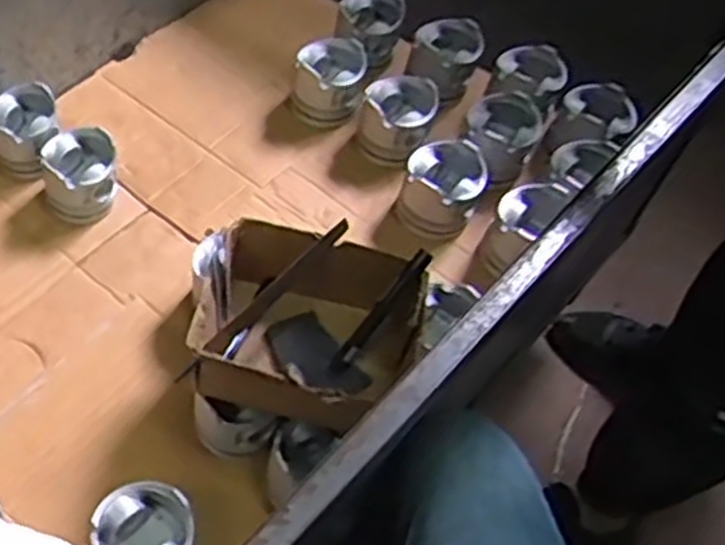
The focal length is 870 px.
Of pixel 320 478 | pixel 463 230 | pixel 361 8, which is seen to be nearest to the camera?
pixel 320 478

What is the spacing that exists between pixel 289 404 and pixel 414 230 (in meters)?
0.364

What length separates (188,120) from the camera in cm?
118.3

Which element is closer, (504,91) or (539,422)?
(504,91)

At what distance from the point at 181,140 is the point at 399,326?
43.0 centimetres

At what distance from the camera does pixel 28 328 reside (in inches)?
37.40

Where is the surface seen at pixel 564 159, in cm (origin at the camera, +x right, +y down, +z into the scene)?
(23.2, -13.7, 112.3)

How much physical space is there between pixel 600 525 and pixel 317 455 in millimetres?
451

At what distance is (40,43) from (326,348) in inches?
22.36

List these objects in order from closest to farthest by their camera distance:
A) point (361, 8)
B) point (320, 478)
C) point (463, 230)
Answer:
1. point (320, 478)
2. point (463, 230)
3. point (361, 8)

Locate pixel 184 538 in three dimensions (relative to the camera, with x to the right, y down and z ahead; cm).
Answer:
(-16.2, 24.2, 78.0)

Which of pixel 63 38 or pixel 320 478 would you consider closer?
pixel 320 478

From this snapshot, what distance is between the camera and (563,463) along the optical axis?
1.324m

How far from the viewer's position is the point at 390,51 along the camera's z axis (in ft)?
4.055

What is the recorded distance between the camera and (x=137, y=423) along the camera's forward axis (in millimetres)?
901

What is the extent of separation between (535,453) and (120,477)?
0.662 metres

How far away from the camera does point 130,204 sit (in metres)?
1.075

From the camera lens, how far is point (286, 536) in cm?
50.0

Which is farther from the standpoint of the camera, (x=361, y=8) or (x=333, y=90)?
(x=361, y=8)

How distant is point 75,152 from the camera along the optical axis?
1.028 meters

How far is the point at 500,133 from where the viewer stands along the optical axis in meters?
1.148

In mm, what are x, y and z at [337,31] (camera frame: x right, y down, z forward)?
(-39, -334, 1222)

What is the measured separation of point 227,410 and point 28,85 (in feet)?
1.672
